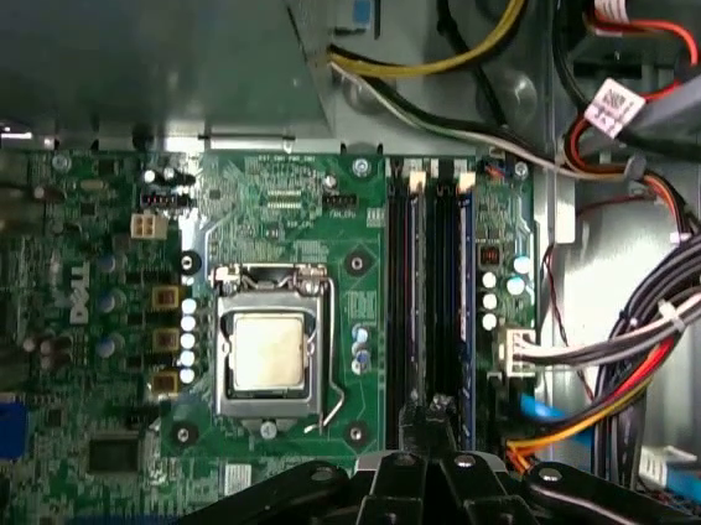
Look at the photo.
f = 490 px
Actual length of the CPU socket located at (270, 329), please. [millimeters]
Probably 65 millimeters.

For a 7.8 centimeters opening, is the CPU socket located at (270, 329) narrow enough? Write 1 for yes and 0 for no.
1

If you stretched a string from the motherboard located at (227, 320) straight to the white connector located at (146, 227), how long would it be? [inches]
Around 2.0 inches, point to point.

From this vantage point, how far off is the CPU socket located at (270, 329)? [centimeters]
Its depth is about 21.1 centimeters.

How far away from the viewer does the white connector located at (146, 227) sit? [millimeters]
Looks like 206 millimeters.

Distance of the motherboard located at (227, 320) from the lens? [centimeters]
Maybe 21.1 centimeters.

